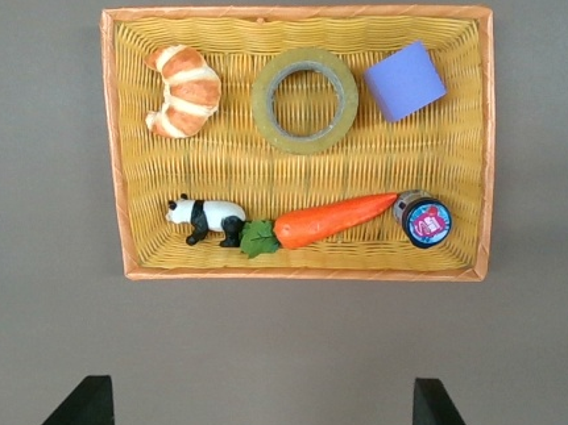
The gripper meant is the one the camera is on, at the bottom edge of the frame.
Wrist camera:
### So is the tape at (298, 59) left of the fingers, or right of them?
right

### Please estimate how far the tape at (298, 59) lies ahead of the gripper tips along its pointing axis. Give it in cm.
38.0

